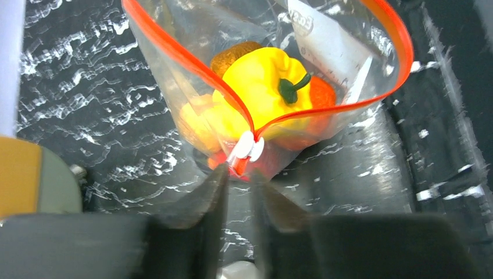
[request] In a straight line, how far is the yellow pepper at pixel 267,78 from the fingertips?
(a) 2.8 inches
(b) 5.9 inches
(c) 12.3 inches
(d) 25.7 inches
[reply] (a) 2.8 inches
